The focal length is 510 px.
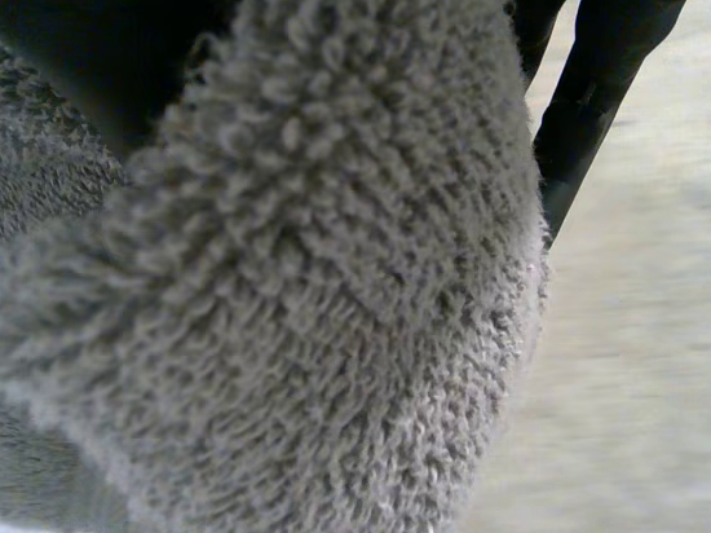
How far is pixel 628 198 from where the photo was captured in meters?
0.533

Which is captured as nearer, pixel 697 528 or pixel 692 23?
pixel 697 528

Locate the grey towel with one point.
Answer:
(319, 303)

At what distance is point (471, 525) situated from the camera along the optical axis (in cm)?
49.4

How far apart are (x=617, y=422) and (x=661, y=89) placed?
1.197ft

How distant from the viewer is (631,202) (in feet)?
1.744

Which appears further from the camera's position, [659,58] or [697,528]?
[659,58]

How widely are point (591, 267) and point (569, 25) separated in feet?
0.967

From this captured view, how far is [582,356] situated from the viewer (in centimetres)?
50.8

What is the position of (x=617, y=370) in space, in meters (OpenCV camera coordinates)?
(0.259, 0.103, 0.500)

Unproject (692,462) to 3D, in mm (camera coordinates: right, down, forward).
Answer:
(315, 184, 472)

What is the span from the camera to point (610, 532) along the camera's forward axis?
0.472 meters

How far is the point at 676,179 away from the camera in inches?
20.81

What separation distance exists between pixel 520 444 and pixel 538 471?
0.095 ft

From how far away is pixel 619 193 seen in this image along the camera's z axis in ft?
1.757

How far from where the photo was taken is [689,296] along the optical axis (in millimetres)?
502
